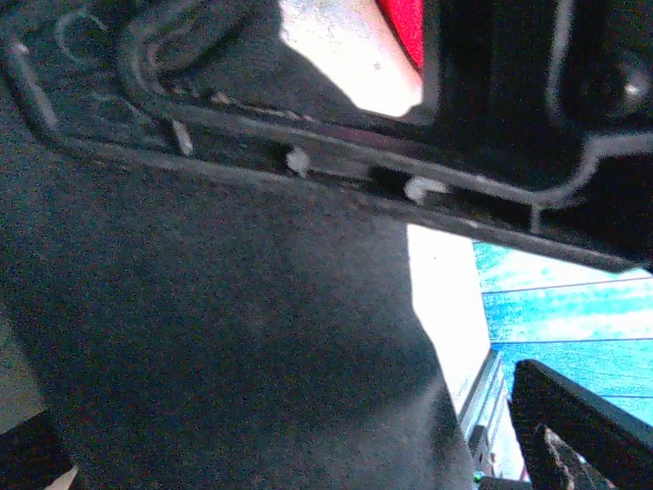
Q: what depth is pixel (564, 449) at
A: 8.1 centimetres.
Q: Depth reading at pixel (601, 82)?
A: 4.5 centimetres.
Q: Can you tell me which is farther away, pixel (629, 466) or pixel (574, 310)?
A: Pixel (574, 310).
